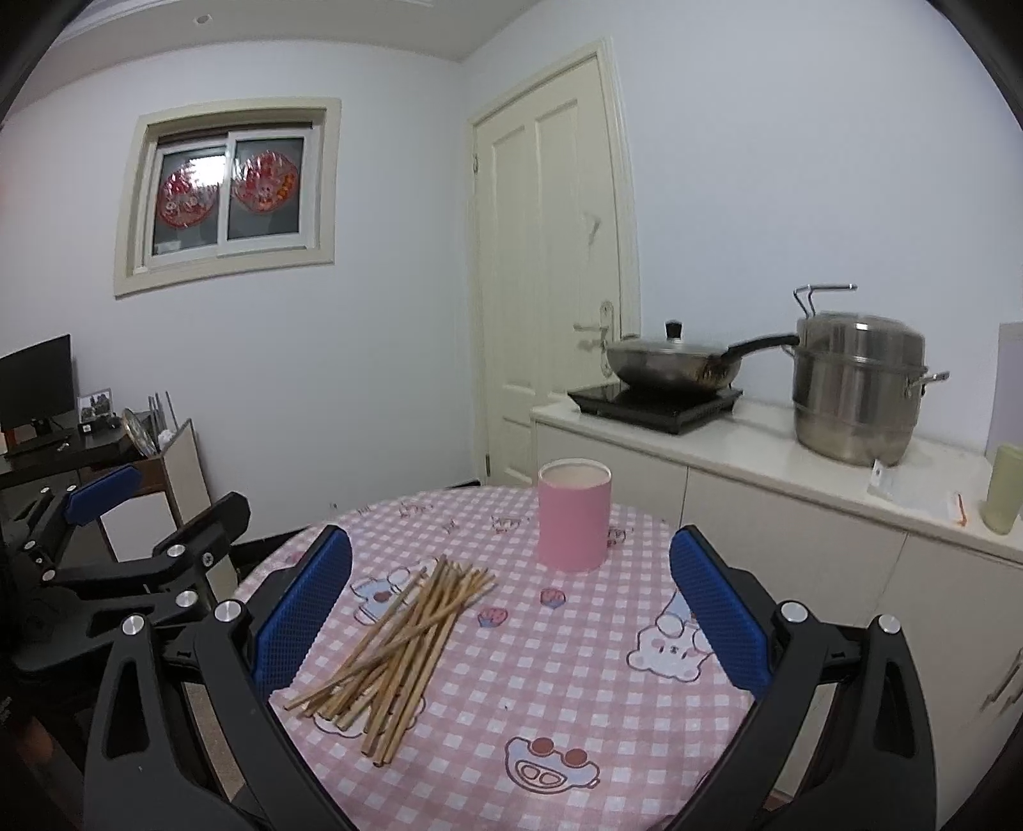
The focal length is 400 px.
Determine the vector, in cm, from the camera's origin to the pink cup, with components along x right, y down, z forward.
(6.4, 7.1, 38.7)
